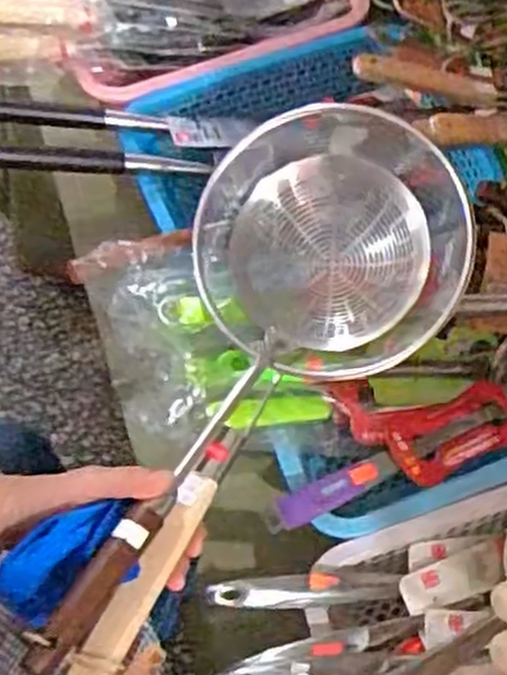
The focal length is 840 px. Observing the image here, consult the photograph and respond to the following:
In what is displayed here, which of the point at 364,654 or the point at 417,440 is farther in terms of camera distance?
the point at 417,440

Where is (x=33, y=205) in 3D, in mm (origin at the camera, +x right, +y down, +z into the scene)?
(-336, -200, 1323)

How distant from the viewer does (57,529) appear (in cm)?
50.9

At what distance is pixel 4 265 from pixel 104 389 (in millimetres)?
251

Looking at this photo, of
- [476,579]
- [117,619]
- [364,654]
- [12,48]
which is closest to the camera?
[117,619]

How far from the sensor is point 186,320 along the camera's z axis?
63.9 cm

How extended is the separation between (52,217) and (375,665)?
0.941 m

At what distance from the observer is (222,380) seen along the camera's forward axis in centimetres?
63.1

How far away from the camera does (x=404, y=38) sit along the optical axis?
801mm

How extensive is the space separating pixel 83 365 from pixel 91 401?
5.4 cm

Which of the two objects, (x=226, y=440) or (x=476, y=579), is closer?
(x=226, y=440)

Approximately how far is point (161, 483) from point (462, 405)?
0.998 ft

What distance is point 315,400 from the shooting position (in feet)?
2.167

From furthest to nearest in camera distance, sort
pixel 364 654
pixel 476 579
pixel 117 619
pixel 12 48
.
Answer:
pixel 12 48 → pixel 476 579 → pixel 364 654 → pixel 117 619

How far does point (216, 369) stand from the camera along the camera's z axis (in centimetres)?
62.4

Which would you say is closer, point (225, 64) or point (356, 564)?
point (356, 564)

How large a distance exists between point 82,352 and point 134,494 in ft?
2.467

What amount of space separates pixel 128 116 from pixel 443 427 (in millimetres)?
392

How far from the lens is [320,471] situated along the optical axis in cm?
64.2

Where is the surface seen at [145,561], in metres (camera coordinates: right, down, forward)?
(-0.066, 0.138, 0.511)

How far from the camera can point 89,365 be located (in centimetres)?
123.5

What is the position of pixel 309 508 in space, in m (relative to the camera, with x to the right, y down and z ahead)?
(0.042, 0.127, 0.613)

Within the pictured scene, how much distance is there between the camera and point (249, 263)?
67.1 cm
